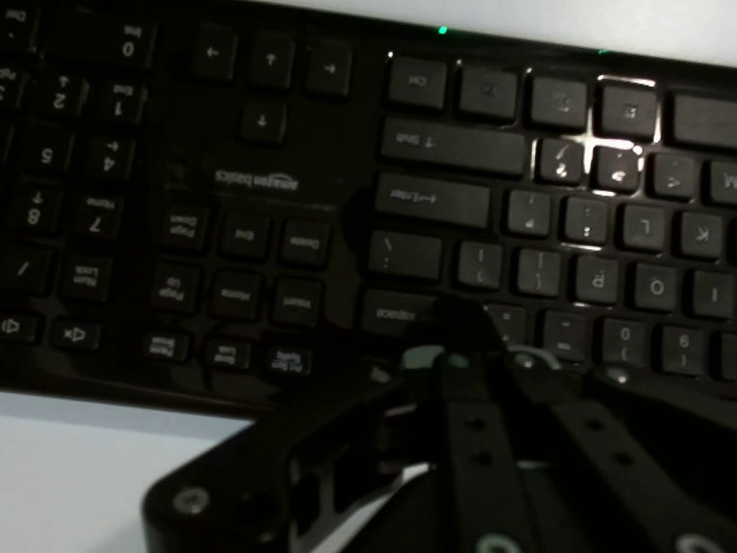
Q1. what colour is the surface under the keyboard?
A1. white

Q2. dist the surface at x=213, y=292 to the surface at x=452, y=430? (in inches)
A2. 3.9

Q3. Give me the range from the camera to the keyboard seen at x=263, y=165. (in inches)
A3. 7.1

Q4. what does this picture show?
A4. a black amazon basics keyboard seen upside down on a white surface, with a dark robot gripper reaching over it from the bottom.

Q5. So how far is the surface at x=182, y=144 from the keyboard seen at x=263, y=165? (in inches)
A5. 1.1

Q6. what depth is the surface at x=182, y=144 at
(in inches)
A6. 7.1

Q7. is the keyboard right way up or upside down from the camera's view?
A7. upside down

